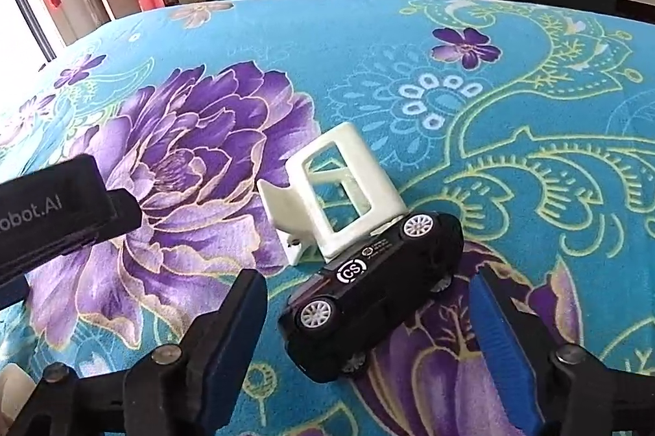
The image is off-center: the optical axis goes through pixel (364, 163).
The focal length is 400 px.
With the camera at the origin and axes x right, y down, z forward, what are the coordinates of the black toy car in millimeters?
(3, 35, 121)
quick one: x, y, z of the white plastic clip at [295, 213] from the camera in millimeters? axes x right, y down, z forward.
(-25, 14, 146)
